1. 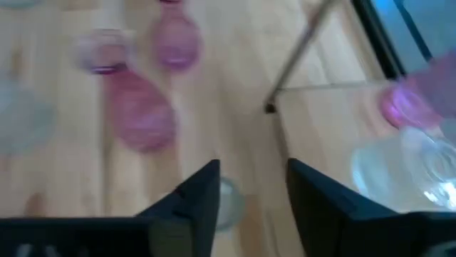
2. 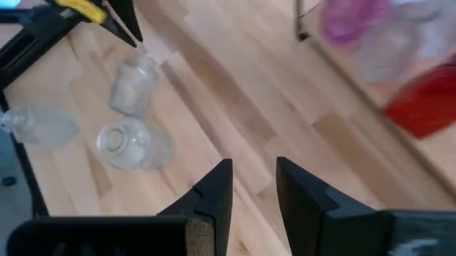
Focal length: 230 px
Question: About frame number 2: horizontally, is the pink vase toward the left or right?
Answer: right

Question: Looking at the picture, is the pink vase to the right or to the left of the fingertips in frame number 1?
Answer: left

